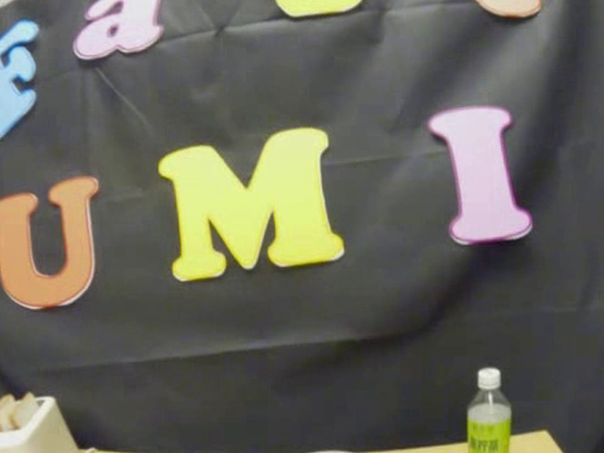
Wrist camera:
I'd like the distance from the camera to the surface at (44, 193). Report lengths in metres.
Answer:
0.887 metres
Report the depth value at the surface at (332, 229). Report lengths in metres.
Answer:
0.863 metres
Quick one: depth of the surface at (191, 117)? Report lengths in metres.
Answer:
0.895 metres
Check whether the distance from the camera to the surface at (98, 247) exceeds 0.39 metres. Reply YES or NO.
Answer:
YES
Can you tell if the surface at (286, 353) is more than 1 metre away from the camera? Reply YES or NO.
Answer:
NO
Measure the straight-line distance from the surface at (98, 247) to the surface at (286, 353). Report lengths in metres.
Answer:
0.479 metres
Camera-to-surface at (314, 14) range? Report lengths in metres.
Answer:
0.871 metres
Quick one: depth of the surface at (96, 360)? Report lengths in metres.
Answer:
0.857 metres
